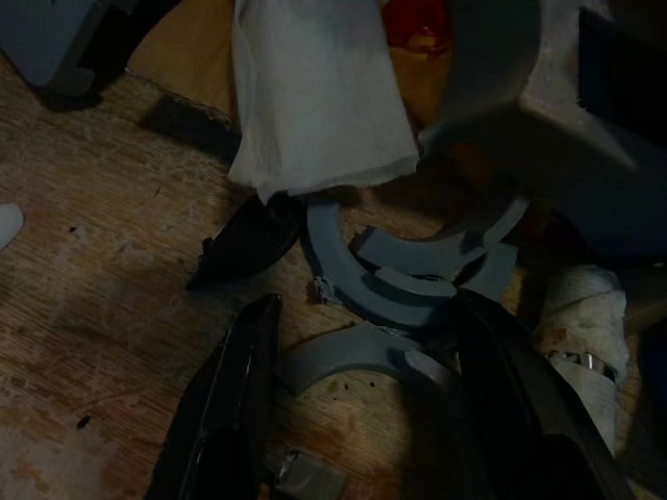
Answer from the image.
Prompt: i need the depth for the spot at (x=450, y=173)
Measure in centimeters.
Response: about 12.7 centimeters

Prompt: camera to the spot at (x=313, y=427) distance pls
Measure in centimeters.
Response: about 10.5 centimeters

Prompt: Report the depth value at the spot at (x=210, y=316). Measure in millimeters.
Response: about 114 millimeters

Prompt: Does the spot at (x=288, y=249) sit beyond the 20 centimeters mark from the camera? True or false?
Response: false

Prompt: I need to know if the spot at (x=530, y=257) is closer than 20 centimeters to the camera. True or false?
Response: true

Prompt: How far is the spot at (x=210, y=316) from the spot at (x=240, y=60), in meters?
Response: about 0.065 meters

